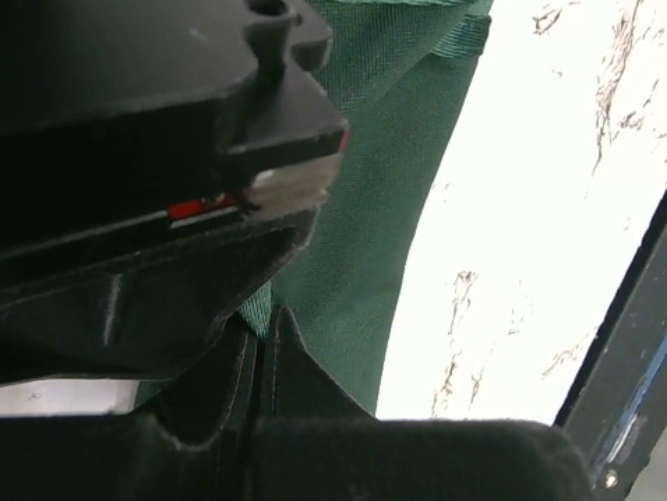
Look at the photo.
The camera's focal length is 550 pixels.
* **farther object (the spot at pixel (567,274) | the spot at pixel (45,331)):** spot at pixel (567,274)
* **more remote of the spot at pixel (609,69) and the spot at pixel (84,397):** spot at pixel (609,69)
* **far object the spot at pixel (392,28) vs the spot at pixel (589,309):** spot at pixel (589,309)
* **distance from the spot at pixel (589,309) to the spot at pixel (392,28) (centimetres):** 20.7
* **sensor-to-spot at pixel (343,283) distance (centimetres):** 13.7
